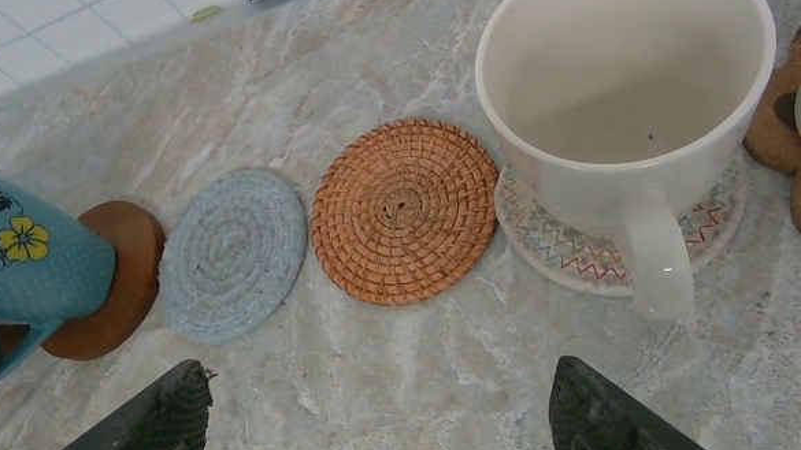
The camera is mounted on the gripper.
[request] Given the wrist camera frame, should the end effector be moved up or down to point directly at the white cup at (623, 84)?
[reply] up
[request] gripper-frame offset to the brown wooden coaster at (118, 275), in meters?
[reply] left 0.167 / down 0.128 / forward 0.216
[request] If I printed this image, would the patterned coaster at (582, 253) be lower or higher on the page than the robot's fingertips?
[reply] higher
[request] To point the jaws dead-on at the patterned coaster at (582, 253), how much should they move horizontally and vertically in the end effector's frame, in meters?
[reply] right 0.091 / down 0.056
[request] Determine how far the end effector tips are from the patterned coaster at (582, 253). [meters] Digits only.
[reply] 0.170
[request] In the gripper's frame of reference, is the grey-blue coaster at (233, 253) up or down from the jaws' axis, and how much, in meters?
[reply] down 0.101
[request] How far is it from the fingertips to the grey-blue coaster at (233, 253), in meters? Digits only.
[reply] 0.241
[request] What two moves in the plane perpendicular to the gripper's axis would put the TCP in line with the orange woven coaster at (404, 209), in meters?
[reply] right 0.015 / down 0.061
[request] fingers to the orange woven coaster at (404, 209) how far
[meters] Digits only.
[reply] 0.194
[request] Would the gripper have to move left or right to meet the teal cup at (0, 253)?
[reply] left
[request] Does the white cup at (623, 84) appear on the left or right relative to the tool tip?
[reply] right
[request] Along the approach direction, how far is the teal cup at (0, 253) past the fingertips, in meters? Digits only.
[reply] 0.154
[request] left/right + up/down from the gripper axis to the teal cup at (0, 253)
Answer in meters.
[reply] left 0.189 / down 0.072
